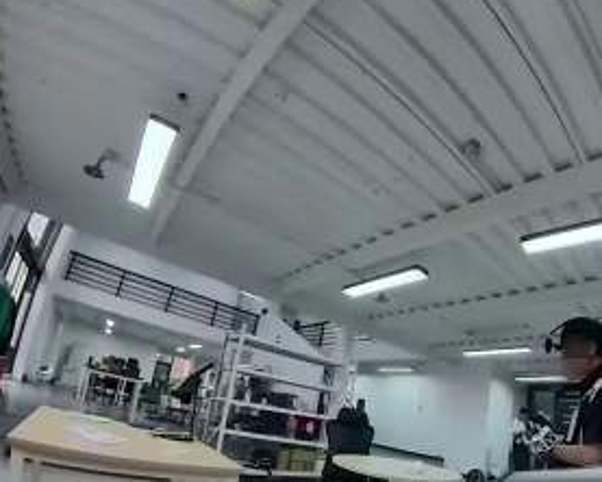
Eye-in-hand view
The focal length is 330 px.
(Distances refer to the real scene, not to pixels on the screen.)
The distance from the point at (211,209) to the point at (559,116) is 10 ft.
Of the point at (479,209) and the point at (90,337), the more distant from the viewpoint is the point at (90,337).
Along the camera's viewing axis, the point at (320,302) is 15 ft out.
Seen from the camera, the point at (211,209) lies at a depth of 11 ft.
